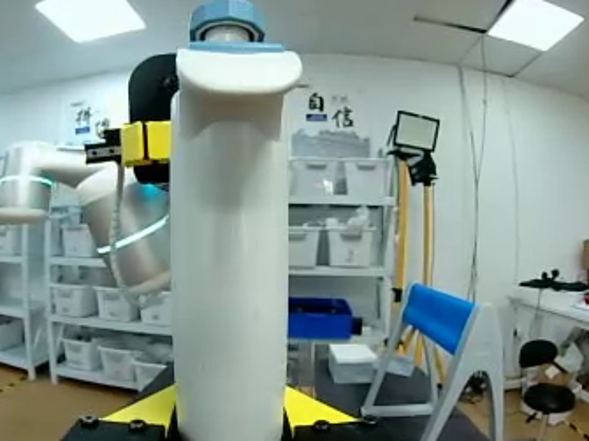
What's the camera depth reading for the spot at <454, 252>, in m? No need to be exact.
2.7 m.

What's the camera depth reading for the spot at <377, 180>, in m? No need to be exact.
2.2 m.

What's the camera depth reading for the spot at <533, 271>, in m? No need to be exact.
2.7 m.

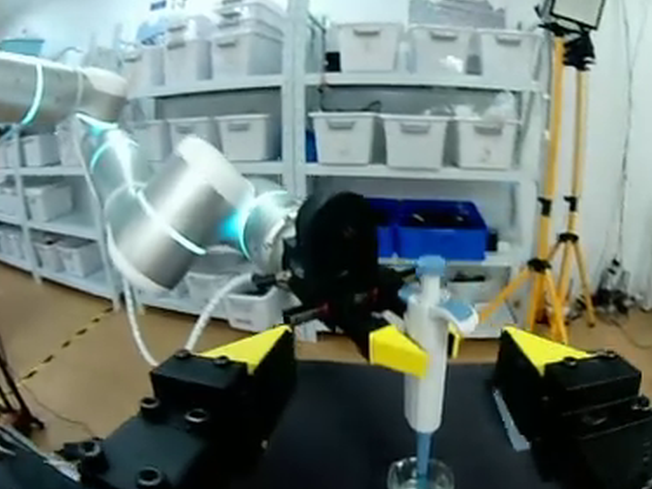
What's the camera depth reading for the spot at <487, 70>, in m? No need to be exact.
1.4 m.

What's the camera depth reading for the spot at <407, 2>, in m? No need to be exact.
1.8 m.

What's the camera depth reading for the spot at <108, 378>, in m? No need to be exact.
1.6 m.

